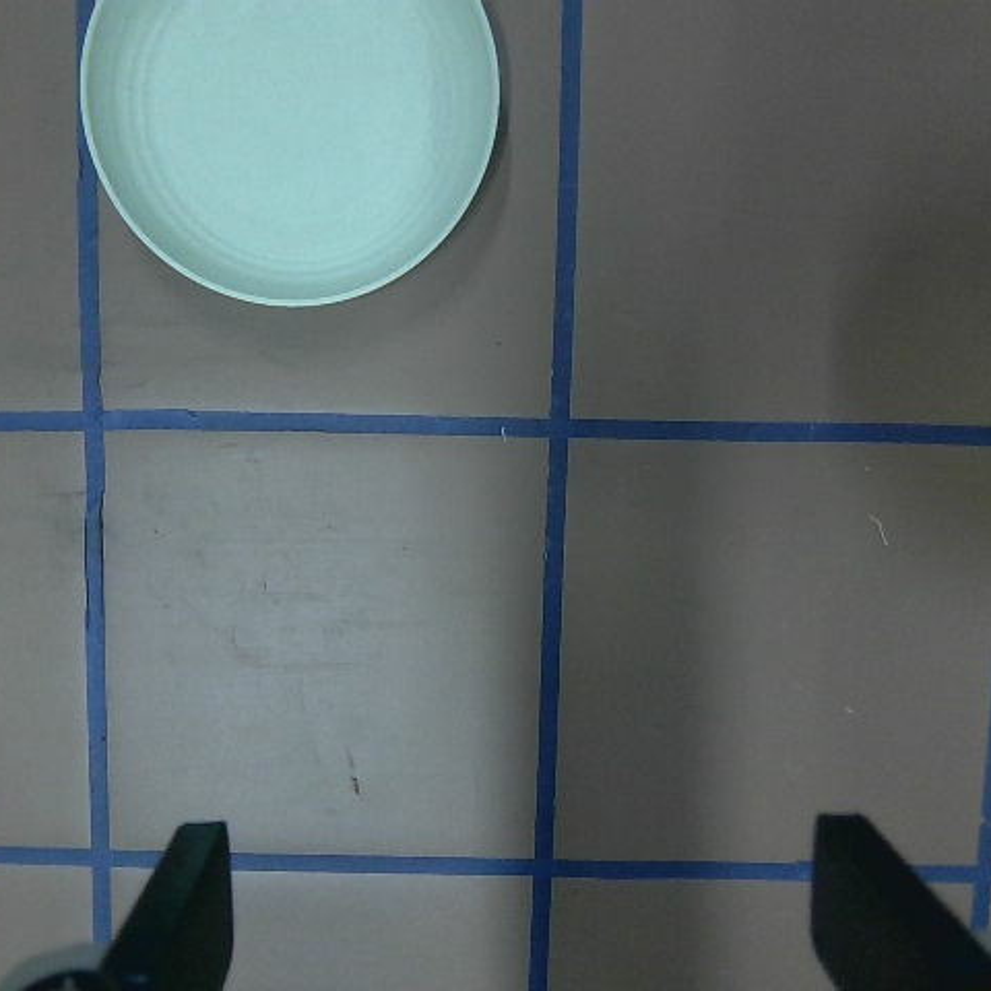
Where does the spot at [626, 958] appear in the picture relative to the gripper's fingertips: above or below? Below
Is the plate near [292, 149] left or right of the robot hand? Left
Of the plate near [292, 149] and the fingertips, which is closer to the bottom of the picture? The fingertips
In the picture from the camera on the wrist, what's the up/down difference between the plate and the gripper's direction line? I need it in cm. 19.7 cm up
